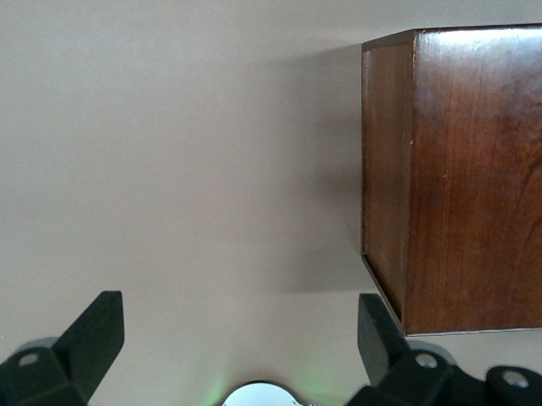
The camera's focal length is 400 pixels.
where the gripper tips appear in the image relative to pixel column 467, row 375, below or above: above
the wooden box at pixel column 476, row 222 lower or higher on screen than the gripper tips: higher
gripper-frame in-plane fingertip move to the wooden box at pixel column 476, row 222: 24.1 cm to the right, 2.7 cm down
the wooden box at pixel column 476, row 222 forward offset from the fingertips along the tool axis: 27.0 cm
